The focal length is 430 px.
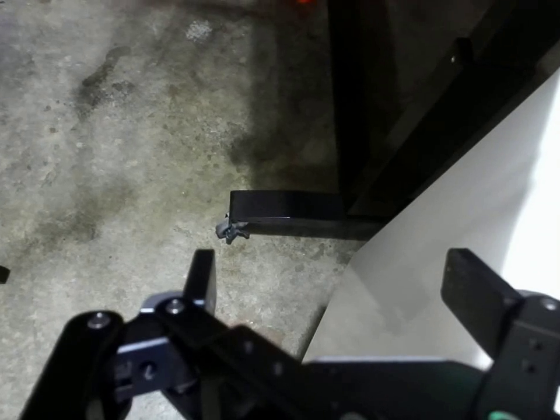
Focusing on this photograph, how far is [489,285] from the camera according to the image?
0.135 metres

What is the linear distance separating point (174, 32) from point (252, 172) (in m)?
0.548

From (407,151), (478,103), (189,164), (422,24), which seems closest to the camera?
(478,103)

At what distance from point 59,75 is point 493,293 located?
1.361m

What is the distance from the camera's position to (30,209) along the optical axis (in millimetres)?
1043

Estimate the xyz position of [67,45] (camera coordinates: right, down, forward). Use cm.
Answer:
(-64.3, -49.9, 126.1)

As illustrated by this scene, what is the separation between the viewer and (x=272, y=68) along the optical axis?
1.333 meters

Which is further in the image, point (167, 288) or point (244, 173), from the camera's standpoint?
point (244, 173)

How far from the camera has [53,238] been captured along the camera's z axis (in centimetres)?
102.4

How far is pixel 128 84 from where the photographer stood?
1.236 metres

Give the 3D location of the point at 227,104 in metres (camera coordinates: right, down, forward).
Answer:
(-0.155, -0.311, 1.257)

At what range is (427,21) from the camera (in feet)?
4.663

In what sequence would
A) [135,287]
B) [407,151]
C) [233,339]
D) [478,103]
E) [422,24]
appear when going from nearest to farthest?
[233,339]
[478,103]
[407,151]
[135,287]
[422,24]

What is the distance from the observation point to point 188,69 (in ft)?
4.223

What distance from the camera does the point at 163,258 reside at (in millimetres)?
1044

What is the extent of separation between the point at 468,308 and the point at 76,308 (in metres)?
1.000

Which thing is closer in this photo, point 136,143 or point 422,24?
point 136,143

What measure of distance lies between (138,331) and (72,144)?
116.9 cm

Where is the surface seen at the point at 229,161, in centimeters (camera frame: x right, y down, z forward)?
(-14.1, -13.5, 118.1)

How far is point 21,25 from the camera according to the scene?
4.160ft

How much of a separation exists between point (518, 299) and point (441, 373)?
0.164 feet

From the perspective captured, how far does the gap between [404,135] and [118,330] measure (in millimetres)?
670

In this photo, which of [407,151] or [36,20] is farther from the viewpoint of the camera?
[36,20]
